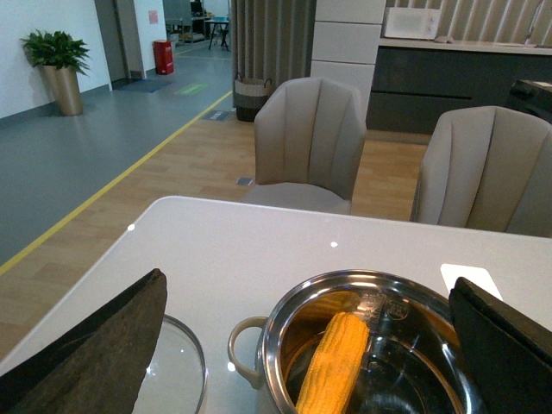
> Is the target, the pot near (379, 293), left or right of where the fingers are?
right
> Test item: indicate whether the corn is located left or right of the gripper.
right
> I need the approach-axis distance from the fingertips to the corn. Give it in cm.
16.0
> From the hand camera, give the pot's vertical offset from the gripper centerline. Give it in cm. Positive means down.
22.4
> What's the range from the camera to the pot? Give it in cm.
41.6
